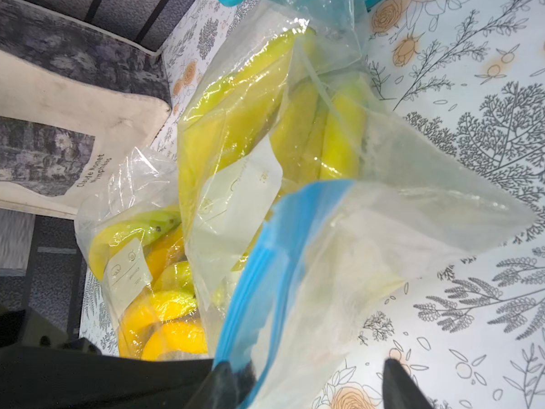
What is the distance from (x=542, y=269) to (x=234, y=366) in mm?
156

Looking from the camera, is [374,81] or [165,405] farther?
[374,81]

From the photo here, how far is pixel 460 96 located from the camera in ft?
0.61

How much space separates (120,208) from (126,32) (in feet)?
1.33

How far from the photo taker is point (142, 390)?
10.4cm

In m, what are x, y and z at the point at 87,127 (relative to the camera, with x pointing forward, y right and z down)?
(0.511, -0.286, -0.112)

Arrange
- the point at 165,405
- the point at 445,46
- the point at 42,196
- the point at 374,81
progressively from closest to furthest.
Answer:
the point at 165,405, the point at 445,46, the point at 374,81, the point at 42,196

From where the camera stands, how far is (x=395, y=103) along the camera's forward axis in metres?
0.22

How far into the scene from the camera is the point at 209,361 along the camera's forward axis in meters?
0.12

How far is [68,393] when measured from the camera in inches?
3.68

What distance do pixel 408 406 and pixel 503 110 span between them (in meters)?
0.17

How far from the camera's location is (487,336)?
15.6 centimetres

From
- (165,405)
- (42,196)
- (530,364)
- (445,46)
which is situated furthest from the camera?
(42,196)

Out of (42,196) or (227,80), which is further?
(42,196)

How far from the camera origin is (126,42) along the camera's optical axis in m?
0.56

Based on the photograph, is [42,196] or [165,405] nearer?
[165,405]

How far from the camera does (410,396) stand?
7.4cm

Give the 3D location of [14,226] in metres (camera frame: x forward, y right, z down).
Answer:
(0.734, -0.561, 0.046)

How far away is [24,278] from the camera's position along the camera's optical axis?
0.72m

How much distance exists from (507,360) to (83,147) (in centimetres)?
58.9

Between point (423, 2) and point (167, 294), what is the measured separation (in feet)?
1.08

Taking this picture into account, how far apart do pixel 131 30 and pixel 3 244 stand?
50.2cm

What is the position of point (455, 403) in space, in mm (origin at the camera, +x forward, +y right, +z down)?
(162, 104, 104)
